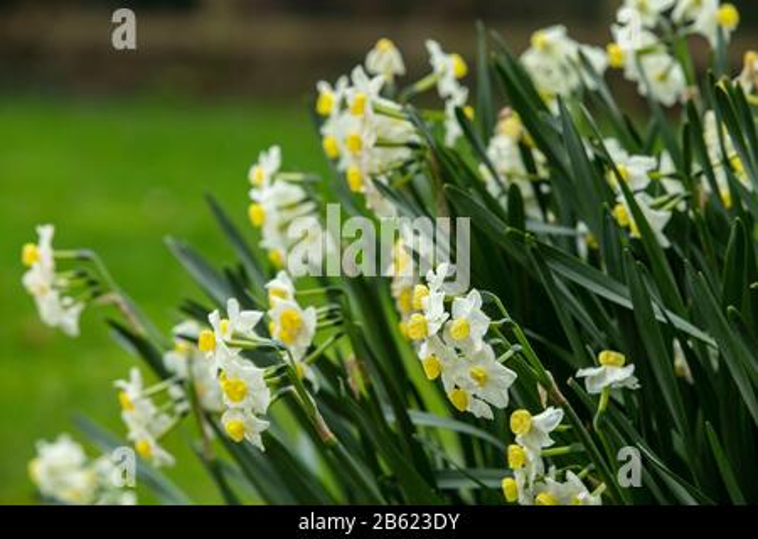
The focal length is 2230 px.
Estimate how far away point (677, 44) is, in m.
1.593
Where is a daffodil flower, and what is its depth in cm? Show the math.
Position in the image: (467, 322)
Edges: (464, 349), (472, 290)
Apparent size = sqrt((472 - 464)^2 + (349 - 290)^2) = 60 px
Physical size ≈ 3.3 cm
Distance from the camera = focal length * physical size / apparent size = 2230 * 3.3 / 60 = 122.7 cm
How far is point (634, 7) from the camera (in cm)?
161.2
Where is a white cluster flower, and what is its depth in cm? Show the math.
Position in the image: (457, 346)
Edges: (427, 275), (491, 418)
Apparent size = sqrt((491 - 427)^2 + (418 - 275)^2) = 157 px
Physical size ≈ 8.8 cm
Distance from the camera = focal length * physical size / apparent size = 2230 * 8.8 / 157 = 125.0 cm
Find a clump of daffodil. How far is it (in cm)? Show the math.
Position in the image: (51, 285)
Edges: (37, 228), (71, 336)
Apparent size = sqrt((71 - 37)^2 + (336 - 228)^2) = 113 px
Physical size ≈ 8.1 cm
Distance from the camera = focal length * physical size / apparent size = 2230 * 8.1 / 113 = 159.8 cm
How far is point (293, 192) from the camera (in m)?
1.581
